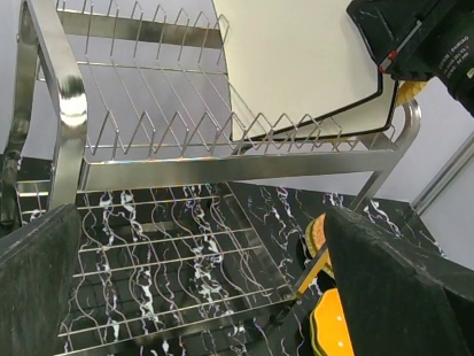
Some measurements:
Question: From the fingertips, how far forward (along the gripper axis) is the white plate at (297, 60) (centimeters)?
Answer: About 31.8 centimetres.

Question: Should the hand be moved left or right to match up with the white plate at (297, 60)?
Answer: Right.

